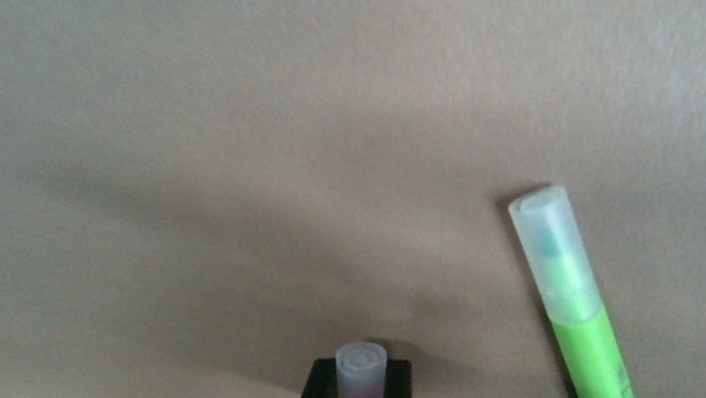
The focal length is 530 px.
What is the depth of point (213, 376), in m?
0.175
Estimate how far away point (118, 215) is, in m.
0.159
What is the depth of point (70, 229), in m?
0.161
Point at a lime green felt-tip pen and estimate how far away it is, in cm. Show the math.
Location: (585, 352)
Edge pixels: (569, 376), (621, 356)
Apparent size = sqrt((621 - 569)**2 + (376 - 356)**2) = 56 px
Physical size ~ 1.7 cm
Depth = focal length * physical size / apparent size = 530 * 1.7 / 56 = 16.1 cm
